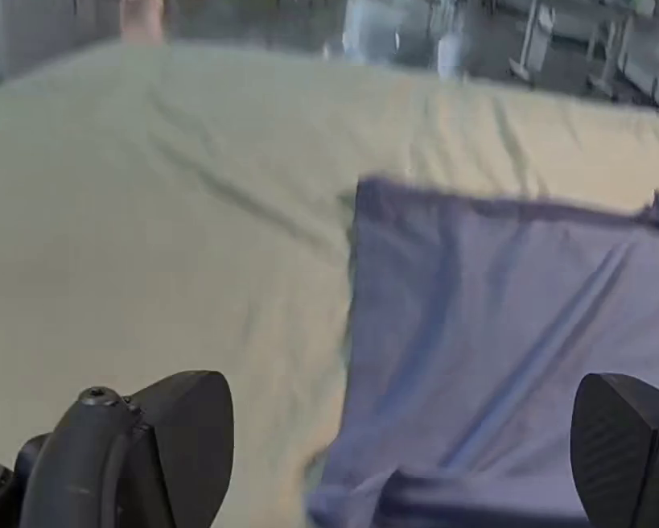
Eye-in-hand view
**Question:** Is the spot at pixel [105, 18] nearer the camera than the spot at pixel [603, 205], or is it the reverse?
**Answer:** the spot at pixel [603, 205]

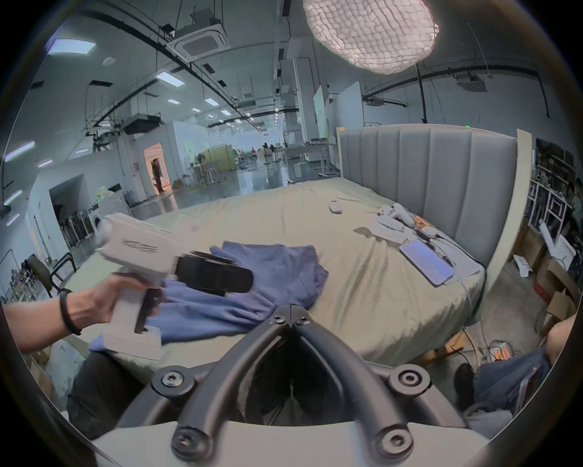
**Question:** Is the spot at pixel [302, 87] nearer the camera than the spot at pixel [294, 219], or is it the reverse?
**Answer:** the spot at pixel [294, 219]

